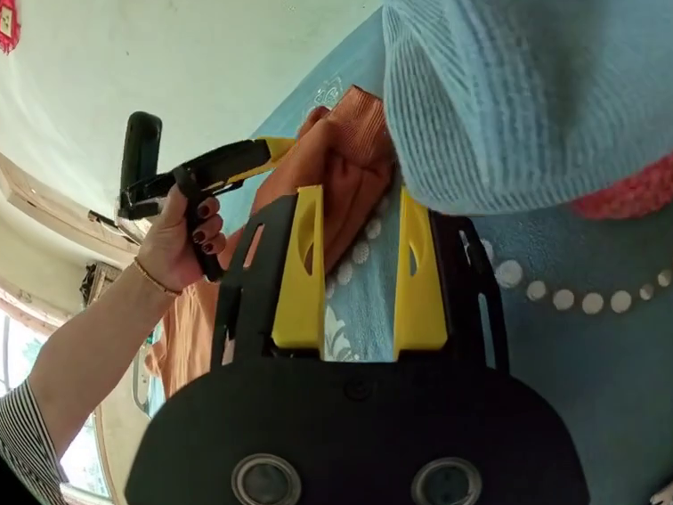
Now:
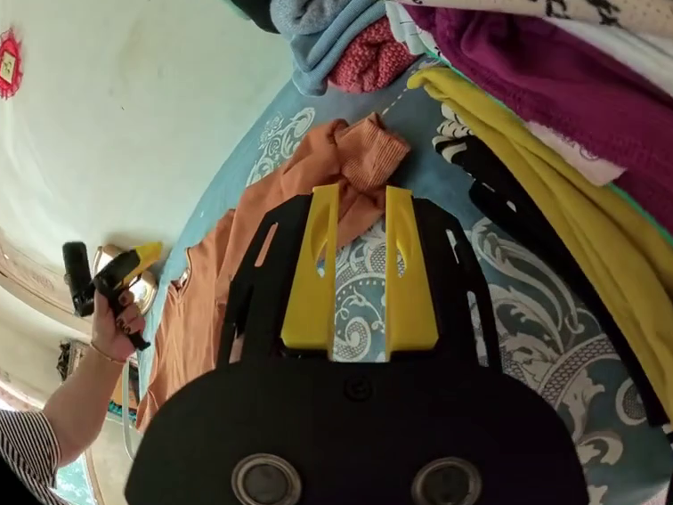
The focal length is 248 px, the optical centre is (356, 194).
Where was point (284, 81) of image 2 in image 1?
[352, 25]
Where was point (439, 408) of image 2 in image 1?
on the gripper
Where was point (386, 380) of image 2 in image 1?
on the gripper
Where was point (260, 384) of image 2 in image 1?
on the gripper
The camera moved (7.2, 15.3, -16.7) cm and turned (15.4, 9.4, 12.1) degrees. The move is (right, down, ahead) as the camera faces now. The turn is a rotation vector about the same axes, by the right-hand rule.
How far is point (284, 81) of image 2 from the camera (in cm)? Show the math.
In image 1: (352, 25)
Lens distortion: too large to triangulate
Depth by eye ≈ 87.9 cm
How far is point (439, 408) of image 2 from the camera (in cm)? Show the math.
In image 1: it moves with the camera, so can't triangulate
Depth by eye ≈ 4.0 cm
